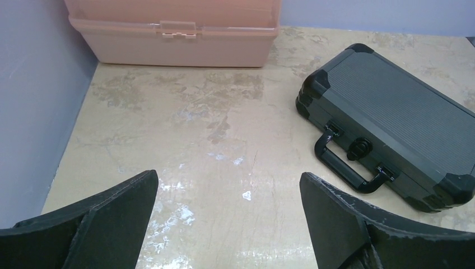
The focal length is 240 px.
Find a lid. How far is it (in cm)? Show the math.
Position in the image: (210, 13)
Edge pixels: (70, 14), (279, 14)
Size in the image = 279 - 70 = 209 px
Physical size: about 40.5 cm
Depth = focal length * physical size / size in the image = 240 * 40.5 / 209 = 46.5 cm
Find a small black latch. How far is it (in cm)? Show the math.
Position in the image: (360, 148)
Edge pixels: (351, 143), (364, 156)
Size in the image = sqrt((364 - 351)^2 + (156 - 143)^2) = 18 px
Physical size: about 3.4 cm
Depth = focal length * physical size / size in the image = 240 * 3.4 / 18 = 45.3 cm
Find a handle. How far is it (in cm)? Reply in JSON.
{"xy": [365, 187], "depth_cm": 44.3}
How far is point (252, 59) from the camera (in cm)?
58.0
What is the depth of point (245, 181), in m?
0.451
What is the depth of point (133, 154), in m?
0.457
